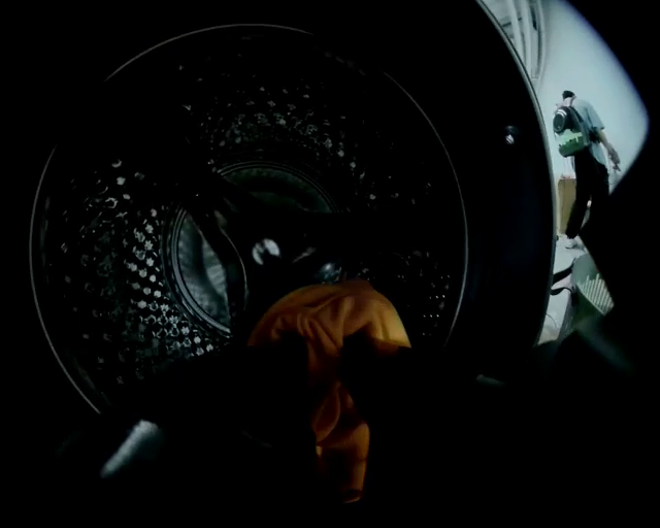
Query: Could you figure out which of the spot at (325,196) and the spot at (281,162) is farther away?
Result: The spot at (325,196)
Query: Could you check if the spot at (187,292) is closer to the camera than 30 inches?
Result: Yep
Query: Which is closer to the camera if you compare the spot at (255,258) and the spot at (196,244)?
Result: The spot at (196,244)
Query: Looking at this photo, what's the depth of the spot at (218,342)?
Result: About 12.8 inches
Query: How far off is the spot at (282,169) from whoever took this picture?
Result: About 14.6 inches
